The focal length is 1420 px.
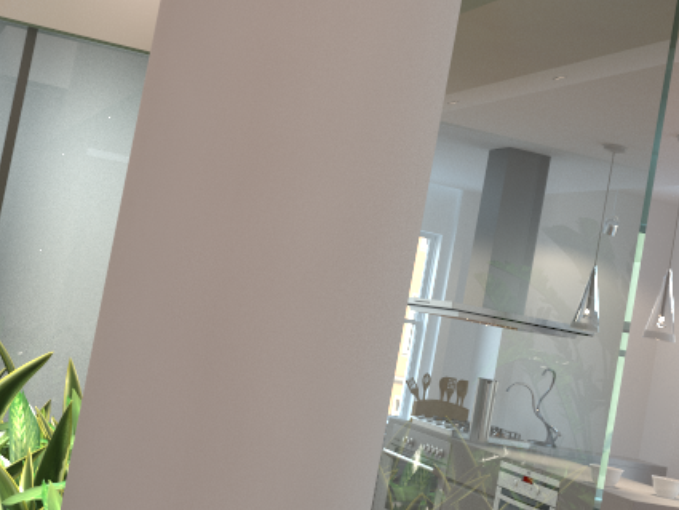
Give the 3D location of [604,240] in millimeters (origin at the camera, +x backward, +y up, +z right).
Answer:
(-2511, 26, 472)

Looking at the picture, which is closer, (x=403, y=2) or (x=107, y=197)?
(x=403, y=2)

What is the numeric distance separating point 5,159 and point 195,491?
4.38 meters

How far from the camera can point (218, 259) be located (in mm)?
1397

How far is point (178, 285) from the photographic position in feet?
4.62

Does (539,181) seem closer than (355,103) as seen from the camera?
No

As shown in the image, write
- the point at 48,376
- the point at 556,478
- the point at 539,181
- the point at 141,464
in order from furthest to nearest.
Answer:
1. the point at 48,376
2. the point at 539,181
3. the point at 556,478
4. the point at 141,464

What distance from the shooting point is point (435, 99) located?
1.51 meters

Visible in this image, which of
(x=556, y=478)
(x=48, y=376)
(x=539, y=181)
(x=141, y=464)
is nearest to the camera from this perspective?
(x=141, y=464)

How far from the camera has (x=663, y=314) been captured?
22.0 ft

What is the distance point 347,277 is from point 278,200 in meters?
0.11

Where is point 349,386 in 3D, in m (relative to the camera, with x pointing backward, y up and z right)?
(-1.44, -0.13, 0.01)

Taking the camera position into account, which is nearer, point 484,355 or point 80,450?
point 80,450

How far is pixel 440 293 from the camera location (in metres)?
3.18

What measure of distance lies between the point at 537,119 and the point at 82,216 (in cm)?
315

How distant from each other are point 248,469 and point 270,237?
0.74 ft

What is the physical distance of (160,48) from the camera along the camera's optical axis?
149 centimetres

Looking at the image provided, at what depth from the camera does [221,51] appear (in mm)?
1422

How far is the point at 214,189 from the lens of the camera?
1.41 meters

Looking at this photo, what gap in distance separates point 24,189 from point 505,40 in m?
2.98

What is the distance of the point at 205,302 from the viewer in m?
1.40

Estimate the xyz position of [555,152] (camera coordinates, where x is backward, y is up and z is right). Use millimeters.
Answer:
(-2762, 200, 423)

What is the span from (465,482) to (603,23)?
95 centimetres
